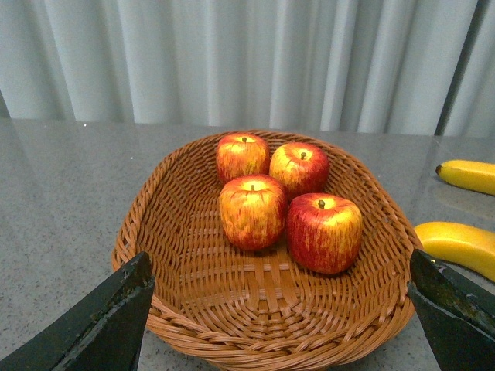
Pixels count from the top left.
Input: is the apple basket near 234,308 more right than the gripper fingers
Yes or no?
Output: No
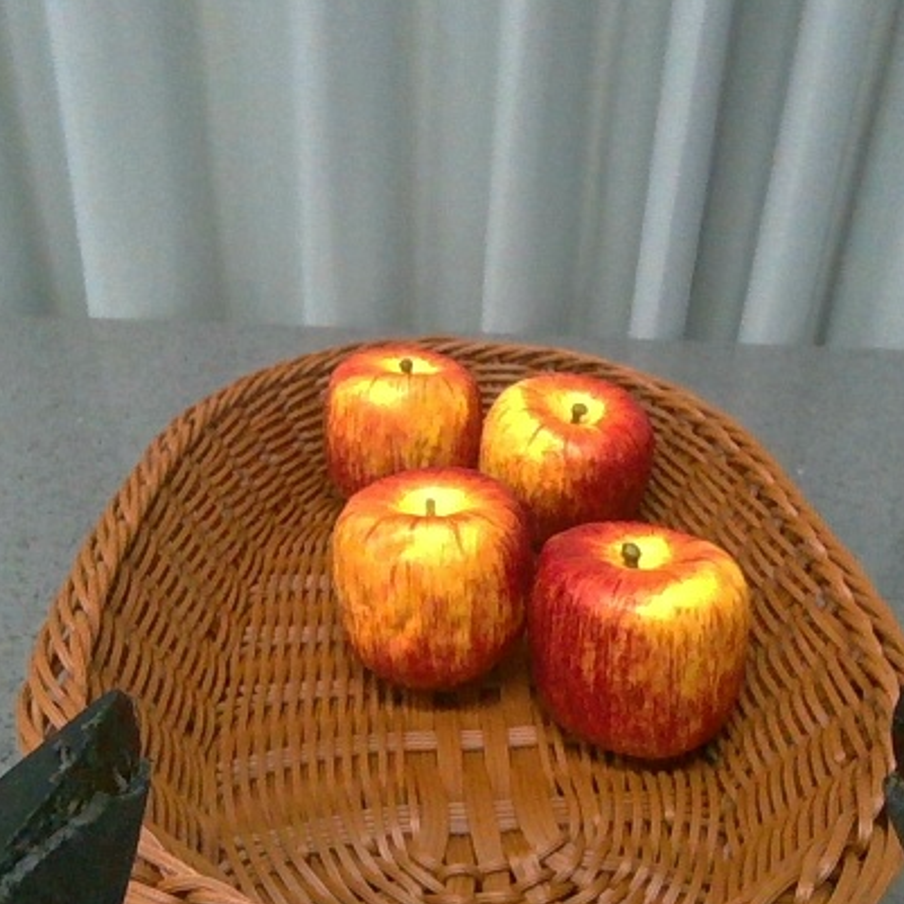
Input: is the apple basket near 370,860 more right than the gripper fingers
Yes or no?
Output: No
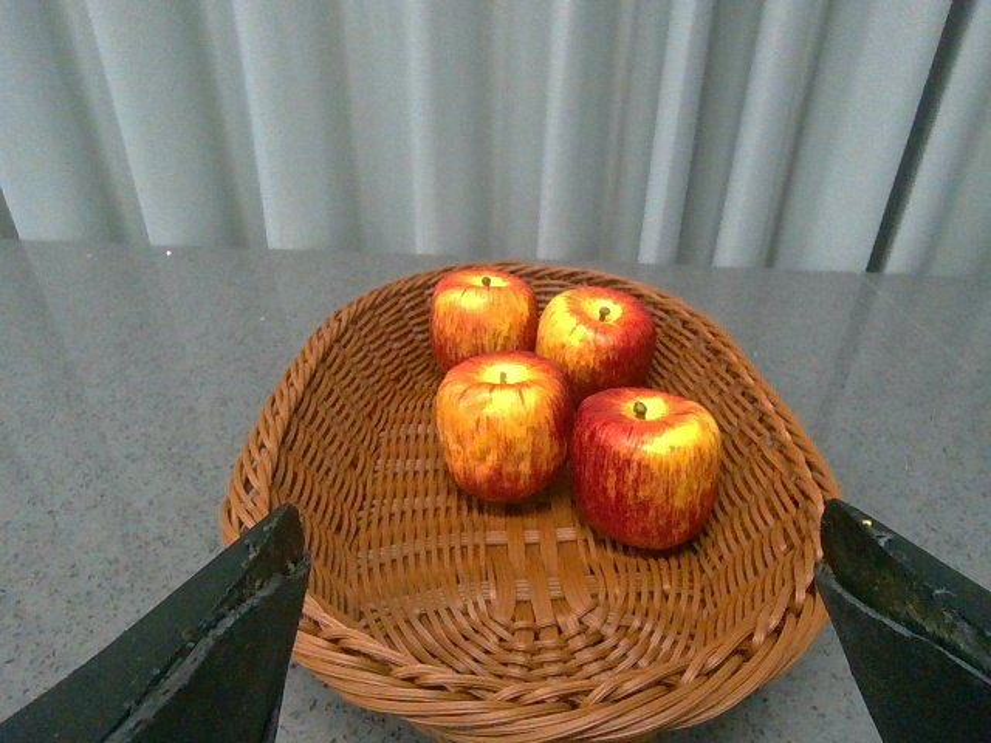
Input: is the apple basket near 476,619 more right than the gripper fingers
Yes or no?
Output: No
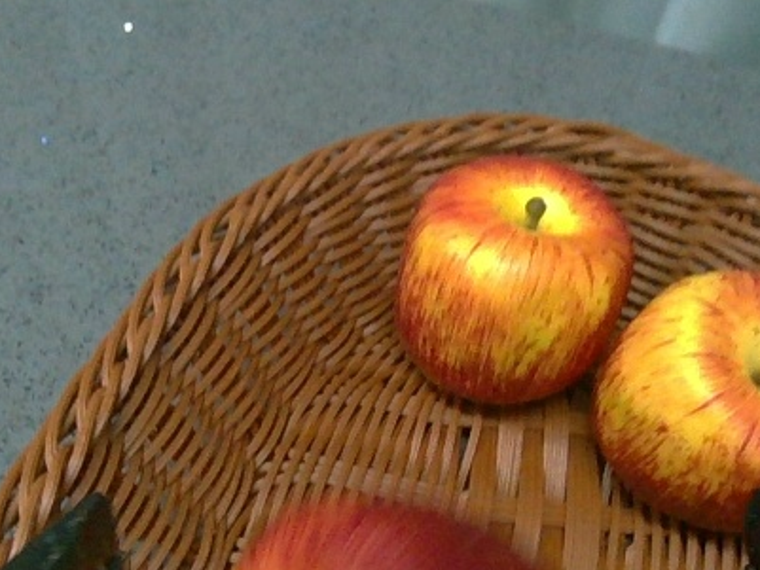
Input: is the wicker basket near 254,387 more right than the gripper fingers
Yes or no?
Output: No
